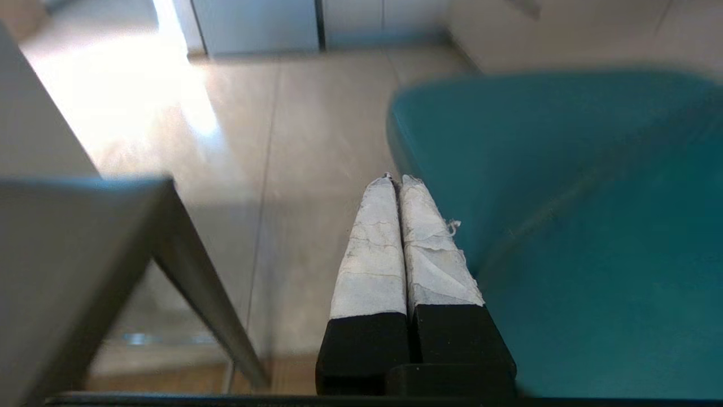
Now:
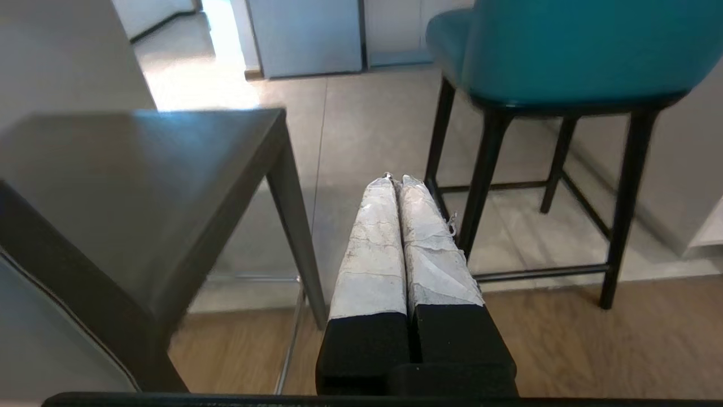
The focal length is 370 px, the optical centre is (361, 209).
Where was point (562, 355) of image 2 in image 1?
out of view
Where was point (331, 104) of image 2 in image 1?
[283, 92]
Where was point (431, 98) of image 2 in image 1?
[393, 88]
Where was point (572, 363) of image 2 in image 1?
out of view
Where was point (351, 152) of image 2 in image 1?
[303, 154]
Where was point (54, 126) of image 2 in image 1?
out of view
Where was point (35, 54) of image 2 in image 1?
out of view
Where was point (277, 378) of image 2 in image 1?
out of view
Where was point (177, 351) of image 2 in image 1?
out of view
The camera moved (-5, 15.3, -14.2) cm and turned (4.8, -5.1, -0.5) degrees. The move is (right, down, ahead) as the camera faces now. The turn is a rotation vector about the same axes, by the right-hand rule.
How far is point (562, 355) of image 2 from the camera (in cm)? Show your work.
Same point in image 1: out of view, so can't triangulate
Estimated depth ≈ 83.3 cm
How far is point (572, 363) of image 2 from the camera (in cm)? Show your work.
Same point in image 1: out of view, so can't triangulate
Estimated depth ≈ 81.5 cm
